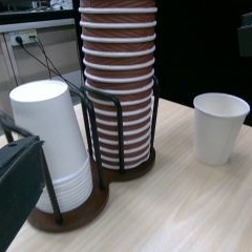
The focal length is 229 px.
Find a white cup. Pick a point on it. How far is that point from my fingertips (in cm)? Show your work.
Where the fingertips would meet: pixel (152, 141), depth ≈ 11.4 cm
White cup: pixel (220, 127), depth ≈ 29.9 cm
Ahead = object depth - fingertip depth = 29.9 - 11.4 = 18.5 cm
Right of the fingertips ≈ 10.4 cm
Down from the fingertips ≈ -0.6 cm
Total distance = √(ahead² + right² + down²) = √(18.5² + 10.4² + (-0.6)²) = 21.2 cm
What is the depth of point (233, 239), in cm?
24.0
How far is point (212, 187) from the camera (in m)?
0.305
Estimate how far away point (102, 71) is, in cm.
25.4
